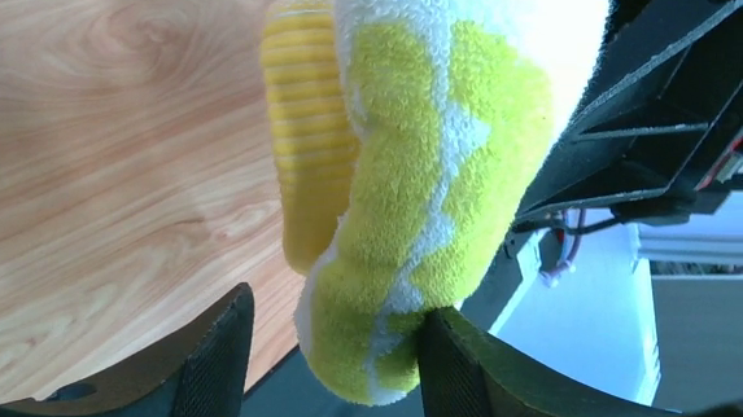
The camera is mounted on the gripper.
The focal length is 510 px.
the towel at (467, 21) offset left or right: 0.024 m right.
